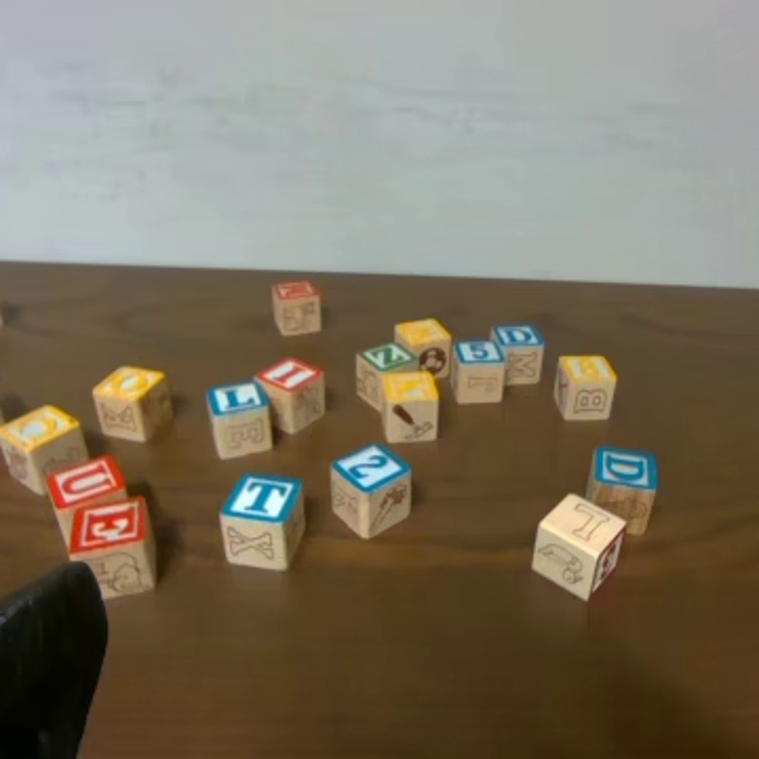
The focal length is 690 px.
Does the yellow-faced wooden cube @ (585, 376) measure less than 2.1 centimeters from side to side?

no

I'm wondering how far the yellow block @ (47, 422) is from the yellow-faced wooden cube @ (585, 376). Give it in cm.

30.4 centimeters

